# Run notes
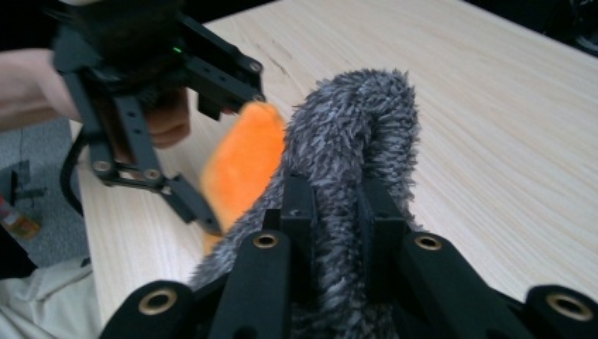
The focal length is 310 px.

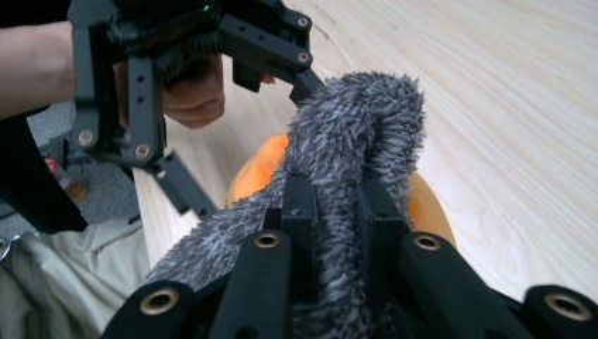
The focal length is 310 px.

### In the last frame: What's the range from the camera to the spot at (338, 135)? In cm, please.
9.6 cm

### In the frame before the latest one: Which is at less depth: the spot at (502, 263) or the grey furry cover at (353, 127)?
The grey furry cover at (353, 127)

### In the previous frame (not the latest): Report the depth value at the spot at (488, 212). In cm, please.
25.9 cm

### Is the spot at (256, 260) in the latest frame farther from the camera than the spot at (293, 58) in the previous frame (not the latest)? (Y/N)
N

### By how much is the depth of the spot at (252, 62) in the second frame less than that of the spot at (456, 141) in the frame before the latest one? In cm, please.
14.9 cm

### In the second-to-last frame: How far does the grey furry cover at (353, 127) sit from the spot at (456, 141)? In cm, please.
25.7 cm

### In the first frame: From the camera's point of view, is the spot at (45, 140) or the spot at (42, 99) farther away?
The spot at (45, 140)

